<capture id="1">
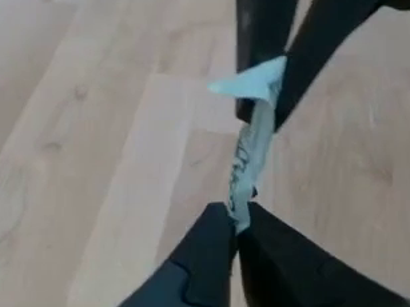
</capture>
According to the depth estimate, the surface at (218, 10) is 0.386 meters from the camera.
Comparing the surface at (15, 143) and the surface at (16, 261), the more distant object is the surface at (15, 143).
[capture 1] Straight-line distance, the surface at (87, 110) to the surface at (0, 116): 0.072 meters.
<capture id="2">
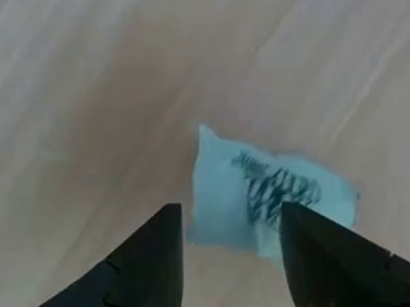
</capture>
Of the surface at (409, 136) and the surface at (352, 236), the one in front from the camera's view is the surface at (352, 236).
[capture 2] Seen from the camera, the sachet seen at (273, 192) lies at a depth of 0.113 meters.
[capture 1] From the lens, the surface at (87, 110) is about 0.335 meters away.
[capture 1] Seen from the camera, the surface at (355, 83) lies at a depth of 0.328 meters.
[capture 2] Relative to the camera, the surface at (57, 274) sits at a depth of 0.110 meters.
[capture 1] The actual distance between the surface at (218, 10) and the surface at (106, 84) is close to 0.124 meters.
